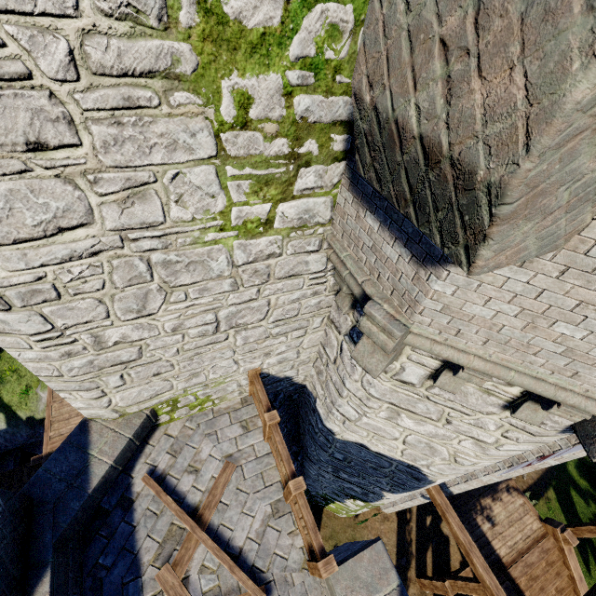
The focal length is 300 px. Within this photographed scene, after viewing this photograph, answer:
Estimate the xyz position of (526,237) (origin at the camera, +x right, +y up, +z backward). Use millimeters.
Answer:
(1286, 343, -1677)

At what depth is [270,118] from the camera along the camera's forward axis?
2.66 metres

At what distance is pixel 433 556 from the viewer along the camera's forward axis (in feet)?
43.5

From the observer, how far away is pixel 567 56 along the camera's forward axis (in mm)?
1000

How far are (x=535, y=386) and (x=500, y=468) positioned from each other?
19.1ft

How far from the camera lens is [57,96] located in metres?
2.00

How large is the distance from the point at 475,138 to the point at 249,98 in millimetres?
1903

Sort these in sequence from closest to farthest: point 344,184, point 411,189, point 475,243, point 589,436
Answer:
1. point 475,243
2. point 411,189
3. point 344,184
4. point 589,436

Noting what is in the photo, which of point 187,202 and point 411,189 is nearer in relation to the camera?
point 411,189

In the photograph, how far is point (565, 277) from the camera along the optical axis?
2.21 meters

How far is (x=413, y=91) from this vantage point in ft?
5.17

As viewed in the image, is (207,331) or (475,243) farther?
(207,331)

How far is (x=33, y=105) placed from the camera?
6.52ft

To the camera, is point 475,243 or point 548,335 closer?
point 475,243

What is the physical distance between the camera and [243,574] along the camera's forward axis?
4941 mm

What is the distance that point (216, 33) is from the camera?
82.4 inches

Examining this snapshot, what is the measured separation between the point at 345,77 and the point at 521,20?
189 cm

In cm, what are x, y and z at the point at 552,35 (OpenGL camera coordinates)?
(87, 90, -102)

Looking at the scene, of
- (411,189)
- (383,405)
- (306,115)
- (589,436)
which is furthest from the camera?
(383,405)

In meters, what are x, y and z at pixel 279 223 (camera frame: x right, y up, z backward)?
(-0.22, 0.90, -3.59)

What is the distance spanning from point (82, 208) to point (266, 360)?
4302 mm

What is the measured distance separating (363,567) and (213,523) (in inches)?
106

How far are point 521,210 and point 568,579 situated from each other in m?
15.0
